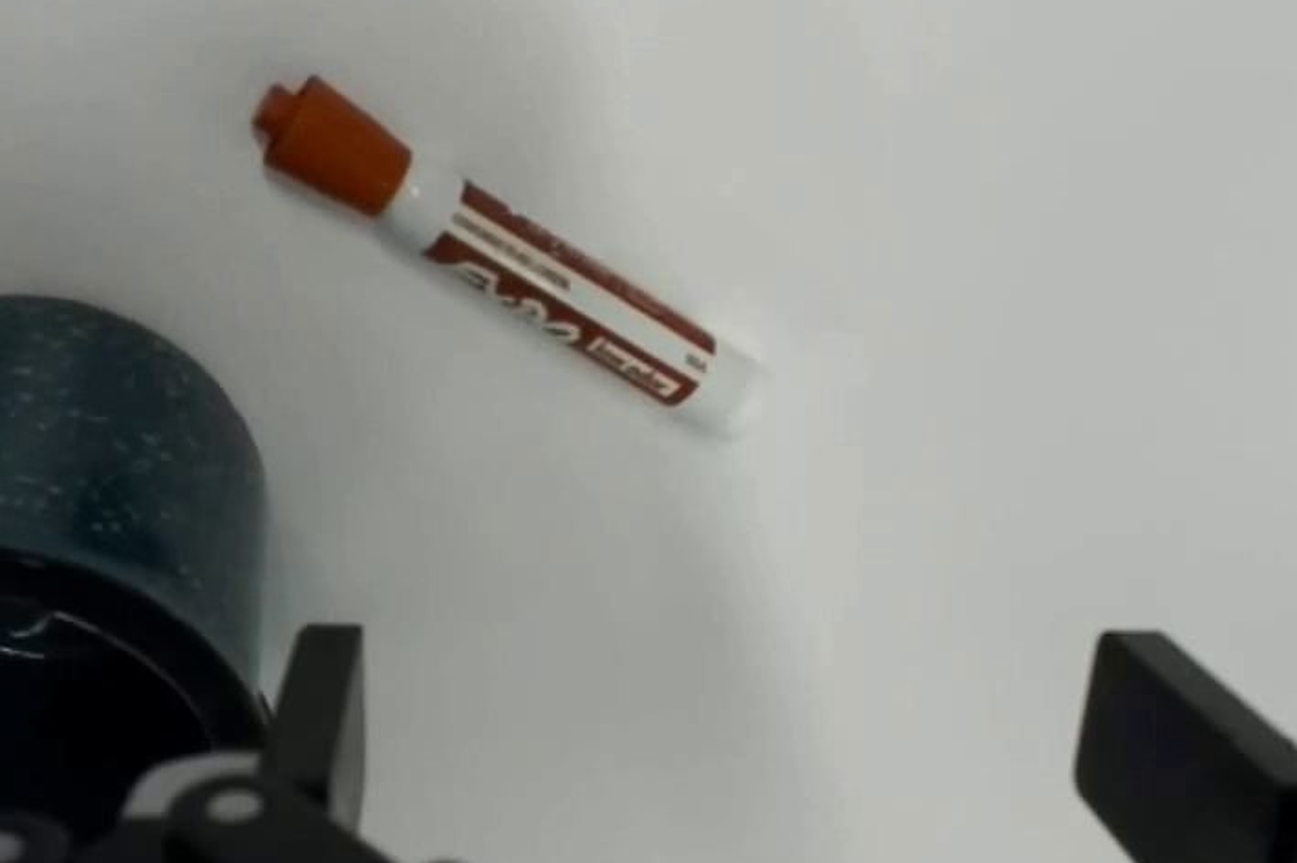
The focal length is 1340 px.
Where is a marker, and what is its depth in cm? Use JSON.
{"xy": [335, 150], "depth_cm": 25.3}
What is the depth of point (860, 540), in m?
0.33
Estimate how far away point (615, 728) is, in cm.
35.7
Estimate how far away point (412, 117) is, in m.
0.26
